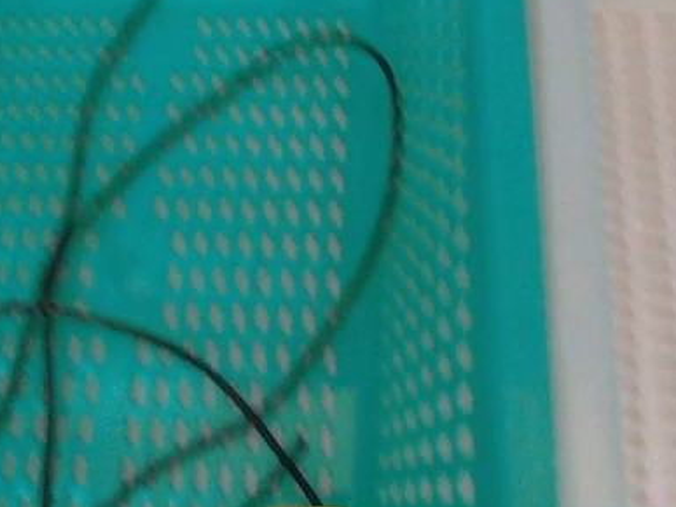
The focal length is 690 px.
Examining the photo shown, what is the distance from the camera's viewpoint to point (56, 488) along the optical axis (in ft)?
0.78

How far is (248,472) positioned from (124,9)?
21.4cm

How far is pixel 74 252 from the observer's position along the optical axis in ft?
0.89

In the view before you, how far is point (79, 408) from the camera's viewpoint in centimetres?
24.9

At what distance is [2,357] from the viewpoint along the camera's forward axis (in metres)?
0.26

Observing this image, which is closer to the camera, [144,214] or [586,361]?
[586,361]

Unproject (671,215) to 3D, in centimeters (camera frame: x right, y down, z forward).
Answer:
(13.0, -1.4, 27.6)

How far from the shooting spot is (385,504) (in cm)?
22.2

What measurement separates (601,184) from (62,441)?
0.659 ft

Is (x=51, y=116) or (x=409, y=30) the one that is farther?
(x=51, y=116)

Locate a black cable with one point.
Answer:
(397, 128)

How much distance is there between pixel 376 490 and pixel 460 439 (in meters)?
0.07

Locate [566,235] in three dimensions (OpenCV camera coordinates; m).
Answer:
(0.054, -0.004, 0.165)

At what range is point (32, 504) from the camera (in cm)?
23.7

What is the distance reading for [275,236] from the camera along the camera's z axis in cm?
27.5

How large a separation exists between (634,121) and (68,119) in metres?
0.24

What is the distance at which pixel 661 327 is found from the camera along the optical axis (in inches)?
10.22

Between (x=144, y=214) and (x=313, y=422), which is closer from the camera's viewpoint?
(x=313, y=422)
